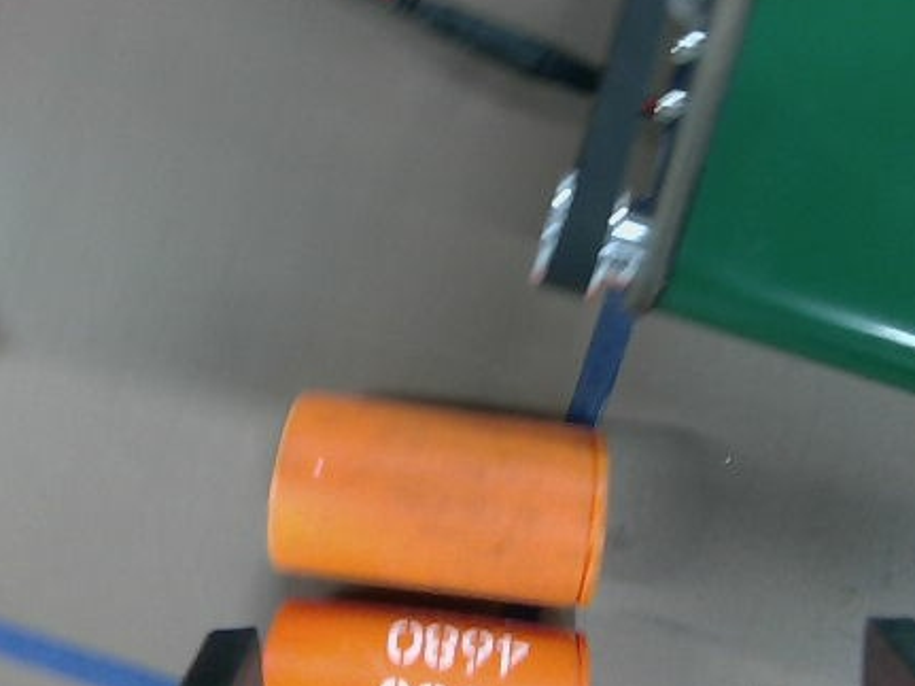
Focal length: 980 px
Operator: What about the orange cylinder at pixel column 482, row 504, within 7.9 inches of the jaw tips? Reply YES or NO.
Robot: YES.
